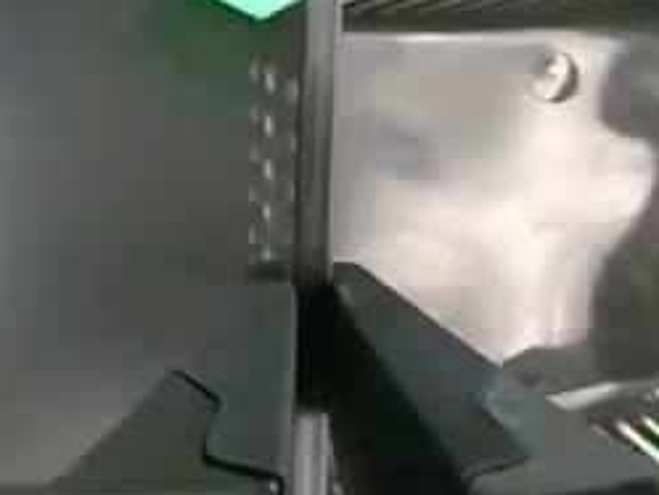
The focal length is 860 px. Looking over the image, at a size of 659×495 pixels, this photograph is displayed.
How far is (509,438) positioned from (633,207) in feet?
0.49

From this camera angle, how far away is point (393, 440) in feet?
0.25

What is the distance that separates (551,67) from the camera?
190mm

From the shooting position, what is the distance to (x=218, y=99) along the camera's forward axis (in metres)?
0.33

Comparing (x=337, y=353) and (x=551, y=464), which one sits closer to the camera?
(x=551, y=464)

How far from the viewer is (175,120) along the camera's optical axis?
0.33m

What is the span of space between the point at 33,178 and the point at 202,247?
0.07m

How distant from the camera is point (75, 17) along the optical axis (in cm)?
31.6

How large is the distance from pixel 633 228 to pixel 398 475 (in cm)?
14.7

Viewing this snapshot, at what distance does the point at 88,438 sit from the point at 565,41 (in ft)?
0.69

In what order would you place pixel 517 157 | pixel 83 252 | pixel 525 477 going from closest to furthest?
pixel 525 477, pixel 517 157, pixel 83 252

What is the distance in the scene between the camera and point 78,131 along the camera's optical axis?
31.2 cm

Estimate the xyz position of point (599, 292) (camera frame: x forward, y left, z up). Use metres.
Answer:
(0.206, -0.061, -0.010)

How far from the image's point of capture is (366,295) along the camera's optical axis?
0.313ft

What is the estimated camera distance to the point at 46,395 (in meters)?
0.30

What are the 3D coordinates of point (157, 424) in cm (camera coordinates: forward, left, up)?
(6.6, 1.3, -1.3)

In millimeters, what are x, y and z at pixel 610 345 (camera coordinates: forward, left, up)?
(211, -65, -22)

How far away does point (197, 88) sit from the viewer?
0.33 meters

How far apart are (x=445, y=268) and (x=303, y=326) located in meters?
0.09

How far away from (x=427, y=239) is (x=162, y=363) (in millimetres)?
161

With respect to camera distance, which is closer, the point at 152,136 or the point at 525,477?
the point at 525,477

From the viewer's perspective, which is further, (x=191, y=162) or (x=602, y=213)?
(x=191, y=162)

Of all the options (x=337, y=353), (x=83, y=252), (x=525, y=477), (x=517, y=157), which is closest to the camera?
(x=525, y=477)
